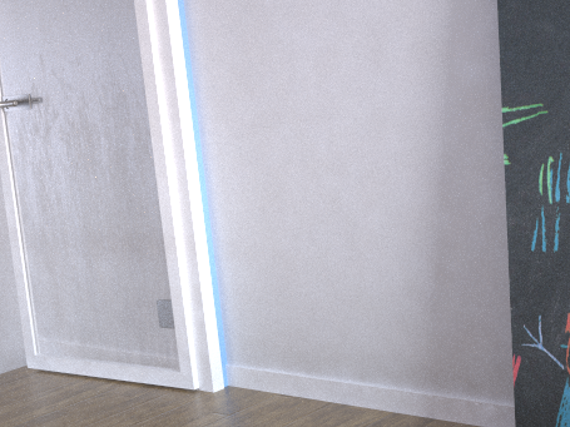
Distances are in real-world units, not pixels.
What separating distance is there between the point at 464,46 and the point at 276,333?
1235 millimetres

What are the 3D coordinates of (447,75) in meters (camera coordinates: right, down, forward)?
(0.46, -0.39, 3.18)

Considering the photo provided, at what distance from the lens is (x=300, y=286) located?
3.70 m

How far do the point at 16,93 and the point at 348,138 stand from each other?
1524 mm

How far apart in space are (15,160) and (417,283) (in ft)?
5.98

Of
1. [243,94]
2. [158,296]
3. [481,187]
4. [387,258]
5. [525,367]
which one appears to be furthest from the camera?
[158,296]

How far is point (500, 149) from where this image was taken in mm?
3114

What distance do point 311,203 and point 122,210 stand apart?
2.67ft

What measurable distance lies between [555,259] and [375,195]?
72cm

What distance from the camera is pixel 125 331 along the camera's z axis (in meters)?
4.15

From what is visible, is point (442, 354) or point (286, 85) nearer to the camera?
point (442, 354)

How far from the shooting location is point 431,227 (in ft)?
10.9

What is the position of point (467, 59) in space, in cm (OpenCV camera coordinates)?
(51, -43, 313)

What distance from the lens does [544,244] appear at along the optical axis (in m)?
2.88

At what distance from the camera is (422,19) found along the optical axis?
3202 millimetres

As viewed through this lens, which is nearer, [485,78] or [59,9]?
[485,78]

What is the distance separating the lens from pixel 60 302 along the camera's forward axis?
14.3 ft

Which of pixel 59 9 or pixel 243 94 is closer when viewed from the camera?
pixel 243 94

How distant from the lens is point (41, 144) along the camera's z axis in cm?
426

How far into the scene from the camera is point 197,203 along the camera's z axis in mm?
3873

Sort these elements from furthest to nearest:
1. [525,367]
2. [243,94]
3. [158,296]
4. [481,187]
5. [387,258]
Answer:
[158,296], [243,94], [387,258], [481,187], [525,367]

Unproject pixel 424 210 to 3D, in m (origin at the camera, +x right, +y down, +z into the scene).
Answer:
(0.41, -0.01, 3.32)

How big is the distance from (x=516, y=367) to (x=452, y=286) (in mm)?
404
